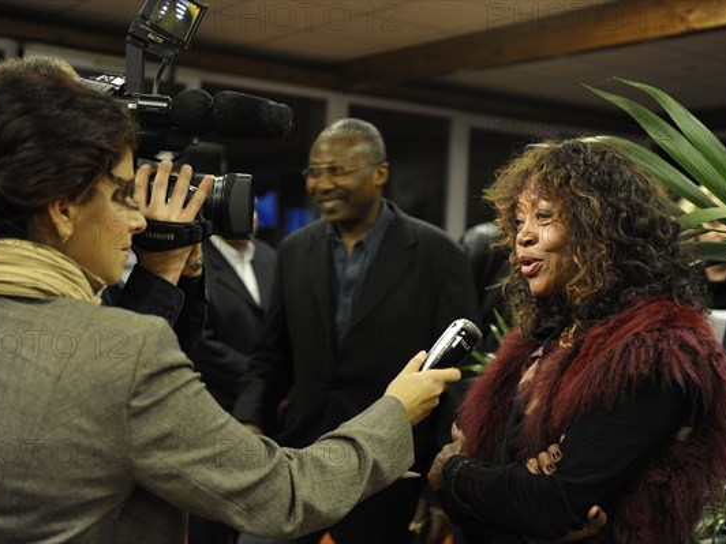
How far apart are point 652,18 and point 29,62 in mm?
4010

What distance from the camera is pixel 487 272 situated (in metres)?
3.22

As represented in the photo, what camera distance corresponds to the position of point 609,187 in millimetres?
1625

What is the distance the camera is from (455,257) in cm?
263

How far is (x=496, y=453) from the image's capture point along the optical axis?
169 cm

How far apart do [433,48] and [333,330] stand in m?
3.74

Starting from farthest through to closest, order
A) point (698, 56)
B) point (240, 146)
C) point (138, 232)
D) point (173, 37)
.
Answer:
point (240, 146) > point (698, 56) > point (173, 37) > point (138, 232)

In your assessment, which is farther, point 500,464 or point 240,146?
point 240,146

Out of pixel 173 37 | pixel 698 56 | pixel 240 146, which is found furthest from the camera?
pixel 240 146

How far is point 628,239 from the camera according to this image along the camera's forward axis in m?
1.59

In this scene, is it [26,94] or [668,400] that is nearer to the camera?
[26,94]

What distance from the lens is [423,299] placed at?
2.58m

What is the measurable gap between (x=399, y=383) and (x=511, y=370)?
497 millimetres

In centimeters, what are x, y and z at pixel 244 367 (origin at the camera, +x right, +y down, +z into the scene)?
(-42, 34, 313)

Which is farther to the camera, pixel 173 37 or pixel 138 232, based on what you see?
pixel 173 37

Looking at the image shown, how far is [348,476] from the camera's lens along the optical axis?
1182mm

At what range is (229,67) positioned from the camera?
6.14 m

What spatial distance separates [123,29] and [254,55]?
1.00 metres

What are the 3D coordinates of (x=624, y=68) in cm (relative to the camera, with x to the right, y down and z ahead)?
(185, -144, 636)

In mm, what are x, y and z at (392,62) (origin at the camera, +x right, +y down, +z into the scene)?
(204, -1463, 6215)

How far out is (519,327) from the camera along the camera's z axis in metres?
1.81

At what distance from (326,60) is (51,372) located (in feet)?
19.1

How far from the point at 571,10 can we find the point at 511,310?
3538 millimetres
